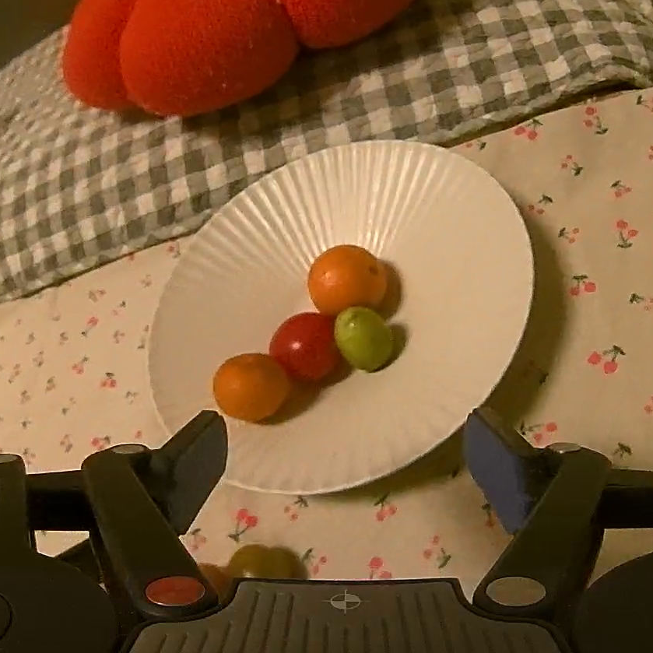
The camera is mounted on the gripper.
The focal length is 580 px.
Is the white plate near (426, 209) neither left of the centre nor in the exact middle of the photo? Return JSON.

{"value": "yes"}

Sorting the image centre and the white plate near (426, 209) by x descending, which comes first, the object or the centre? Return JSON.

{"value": "the object"}

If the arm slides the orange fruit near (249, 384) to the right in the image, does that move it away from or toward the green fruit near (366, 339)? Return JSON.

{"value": "toward"}

